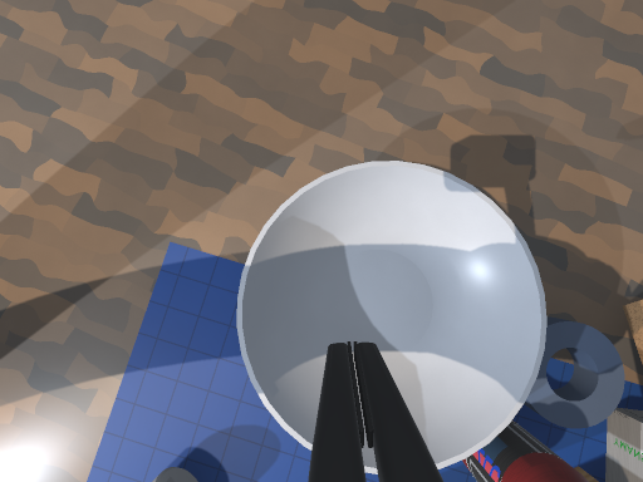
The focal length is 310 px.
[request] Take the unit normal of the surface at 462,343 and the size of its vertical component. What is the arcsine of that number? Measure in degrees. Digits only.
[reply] 52
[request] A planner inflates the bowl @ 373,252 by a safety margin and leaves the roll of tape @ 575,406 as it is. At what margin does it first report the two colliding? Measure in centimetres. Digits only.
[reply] 1.7
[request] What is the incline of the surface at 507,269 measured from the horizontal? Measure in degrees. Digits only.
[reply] 55
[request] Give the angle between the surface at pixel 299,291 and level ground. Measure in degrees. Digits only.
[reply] 34
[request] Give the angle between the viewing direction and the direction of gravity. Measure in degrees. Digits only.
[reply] 5
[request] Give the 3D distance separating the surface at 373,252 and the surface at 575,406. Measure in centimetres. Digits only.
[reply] 15.3
